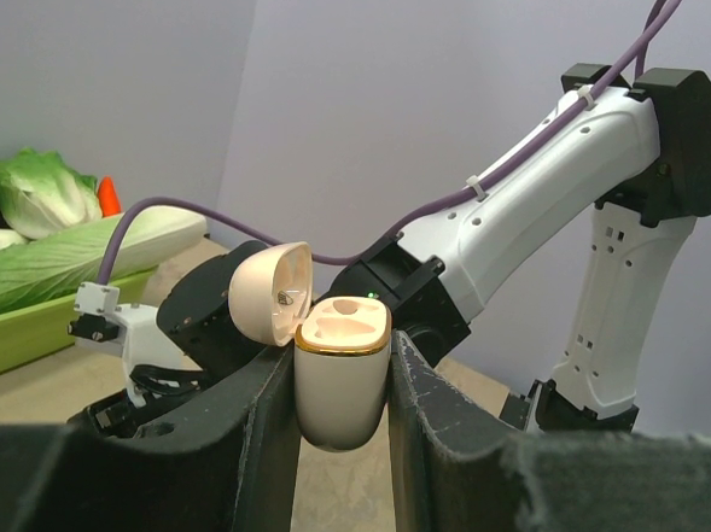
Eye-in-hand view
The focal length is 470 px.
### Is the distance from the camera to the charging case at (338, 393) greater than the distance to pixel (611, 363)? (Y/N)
N

